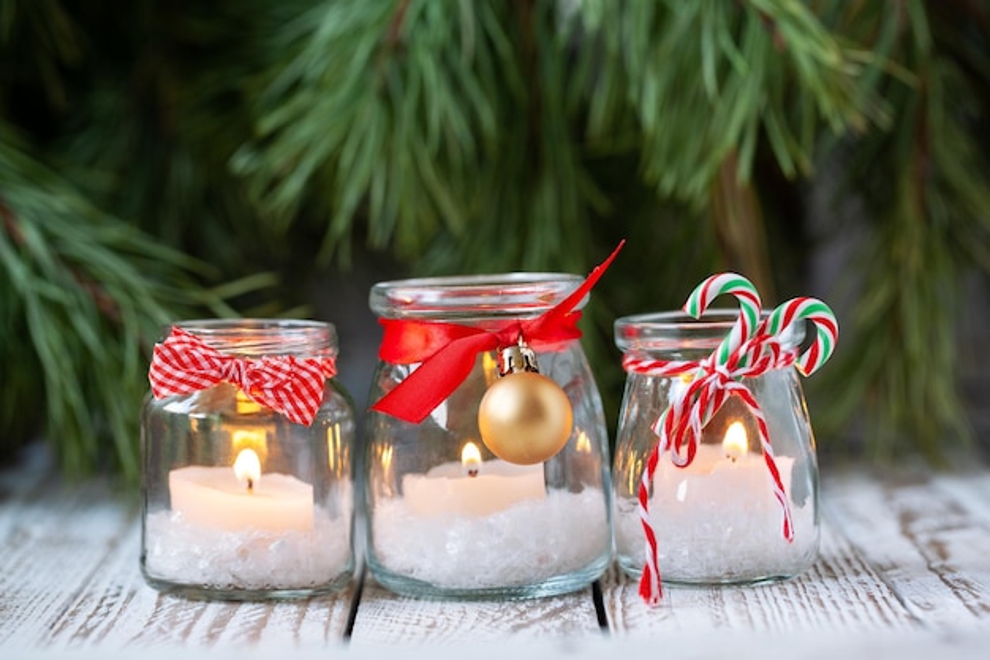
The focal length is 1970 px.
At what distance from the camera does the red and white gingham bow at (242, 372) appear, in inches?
20.6 in.
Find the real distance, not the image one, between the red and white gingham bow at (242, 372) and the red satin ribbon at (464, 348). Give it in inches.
2.3 in.
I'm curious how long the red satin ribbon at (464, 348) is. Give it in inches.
3.1 in.
